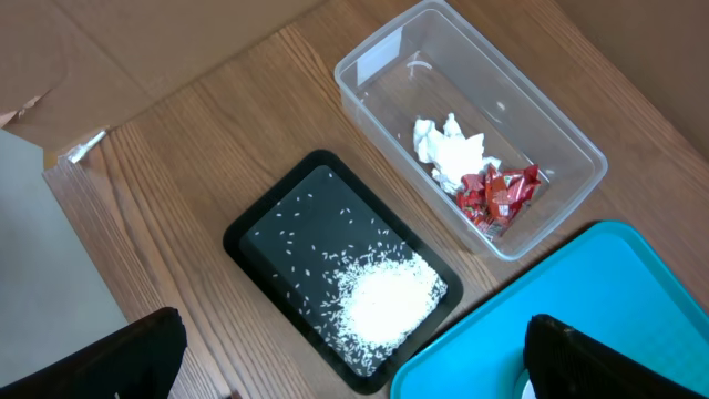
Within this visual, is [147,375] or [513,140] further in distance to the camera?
[513,140]

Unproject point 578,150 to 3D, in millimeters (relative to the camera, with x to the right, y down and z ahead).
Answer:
(273, -62, 438)

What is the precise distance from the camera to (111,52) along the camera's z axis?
41.8cm

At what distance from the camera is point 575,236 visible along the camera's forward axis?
50.6 centimetres

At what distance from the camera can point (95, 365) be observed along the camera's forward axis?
64 millimetres

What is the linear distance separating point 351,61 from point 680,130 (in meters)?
0.519

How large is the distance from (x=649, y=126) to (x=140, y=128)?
76.7cm

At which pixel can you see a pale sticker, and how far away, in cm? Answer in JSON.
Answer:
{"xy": [382, 53], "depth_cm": 49.3}

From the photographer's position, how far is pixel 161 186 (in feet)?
1.647

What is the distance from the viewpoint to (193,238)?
0.488 m

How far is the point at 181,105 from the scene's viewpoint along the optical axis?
530 mm

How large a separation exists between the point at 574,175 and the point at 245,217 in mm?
438

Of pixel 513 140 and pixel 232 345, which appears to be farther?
pixel 513 140

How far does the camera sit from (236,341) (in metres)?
0.461

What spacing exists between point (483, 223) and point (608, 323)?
0.705ft

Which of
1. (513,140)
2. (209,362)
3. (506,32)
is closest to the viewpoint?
(209,362)

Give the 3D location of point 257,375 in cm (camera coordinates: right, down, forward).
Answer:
(-12.5, 22.1, 45.3)

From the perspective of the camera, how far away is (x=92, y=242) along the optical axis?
0.481 meters
